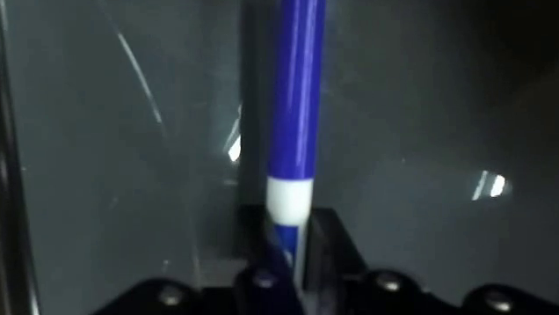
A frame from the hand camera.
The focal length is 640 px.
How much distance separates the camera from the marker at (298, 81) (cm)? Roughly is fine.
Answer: Around 16 centimeters
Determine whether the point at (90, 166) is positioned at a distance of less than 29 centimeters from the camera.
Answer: Yes
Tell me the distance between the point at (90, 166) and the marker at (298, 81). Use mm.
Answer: Around 61 millimeters
